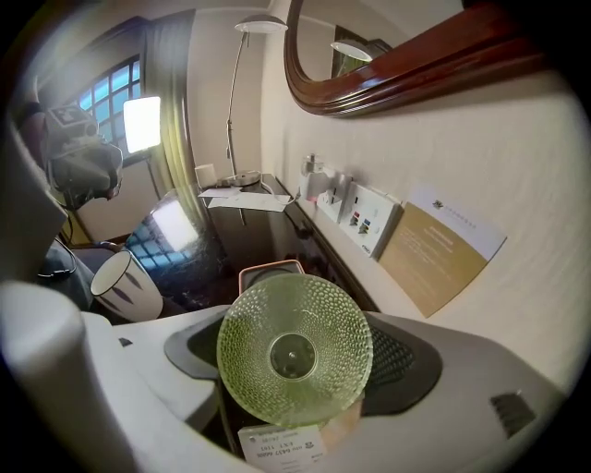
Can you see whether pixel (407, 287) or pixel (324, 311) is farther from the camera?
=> pixel (407, 287)
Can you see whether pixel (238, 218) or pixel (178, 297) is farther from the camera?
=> pixel (238, 218)
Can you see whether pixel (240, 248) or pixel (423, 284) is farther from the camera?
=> pixel (240, 248)
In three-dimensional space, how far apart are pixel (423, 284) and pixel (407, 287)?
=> 2.3 cm
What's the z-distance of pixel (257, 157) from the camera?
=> 113.8 cm
